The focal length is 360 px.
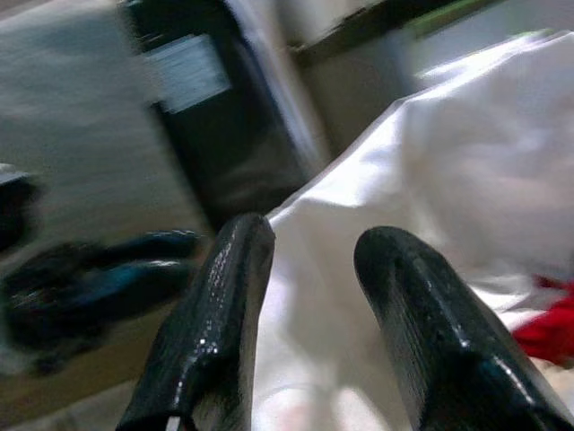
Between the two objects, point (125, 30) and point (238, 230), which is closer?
point (238, 230)

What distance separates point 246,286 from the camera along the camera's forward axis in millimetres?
69

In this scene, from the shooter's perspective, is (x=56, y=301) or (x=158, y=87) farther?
(x=158, y=87)

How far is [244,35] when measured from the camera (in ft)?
1.211

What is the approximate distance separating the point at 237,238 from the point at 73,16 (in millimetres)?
319

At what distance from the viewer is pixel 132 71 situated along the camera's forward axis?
325 millimetres

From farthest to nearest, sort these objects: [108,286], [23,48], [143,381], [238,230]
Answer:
[23,48] → [108,286] → [238,230] → [143,381]

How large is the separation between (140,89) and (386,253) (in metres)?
0.317

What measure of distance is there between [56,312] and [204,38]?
26.6 centimetres

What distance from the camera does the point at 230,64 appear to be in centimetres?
36.0

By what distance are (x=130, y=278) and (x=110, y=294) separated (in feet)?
0.046

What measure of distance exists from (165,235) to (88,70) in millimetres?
170

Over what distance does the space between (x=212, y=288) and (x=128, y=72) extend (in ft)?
1.046

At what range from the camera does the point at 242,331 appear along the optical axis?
0.060 meters

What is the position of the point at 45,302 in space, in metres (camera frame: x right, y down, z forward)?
(-0.142, 0.054, 0.215)

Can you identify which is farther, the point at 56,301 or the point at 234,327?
the point at 56,301

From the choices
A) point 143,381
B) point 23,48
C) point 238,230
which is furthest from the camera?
point 23,48

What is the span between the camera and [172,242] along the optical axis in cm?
25.5

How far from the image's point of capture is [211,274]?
68mm

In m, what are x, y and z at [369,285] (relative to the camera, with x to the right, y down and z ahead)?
(0.020, 0.018, 0.088)

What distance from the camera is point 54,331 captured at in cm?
21.8

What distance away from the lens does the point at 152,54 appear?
1.084 feet

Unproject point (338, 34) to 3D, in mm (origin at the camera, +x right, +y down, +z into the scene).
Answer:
(110, -364, 753)
